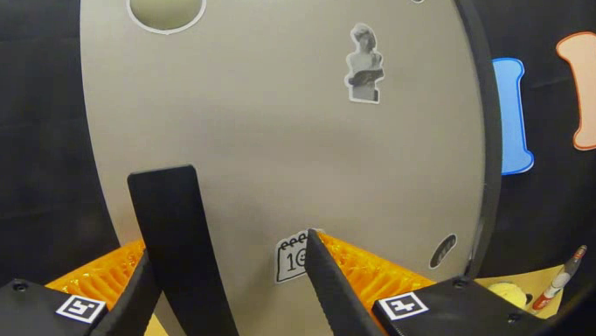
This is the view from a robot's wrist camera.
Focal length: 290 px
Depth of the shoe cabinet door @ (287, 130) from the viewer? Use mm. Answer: It's about 161 mm away.
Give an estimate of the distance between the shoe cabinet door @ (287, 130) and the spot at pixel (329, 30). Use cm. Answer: roughly 8.4 cm
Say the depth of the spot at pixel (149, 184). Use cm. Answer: It's about 11.4 cm away.
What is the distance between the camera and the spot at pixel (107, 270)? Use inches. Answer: I'd say 3.8 in.
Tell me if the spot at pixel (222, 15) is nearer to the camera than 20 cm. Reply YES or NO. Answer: YES
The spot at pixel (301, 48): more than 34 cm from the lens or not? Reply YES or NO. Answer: NO
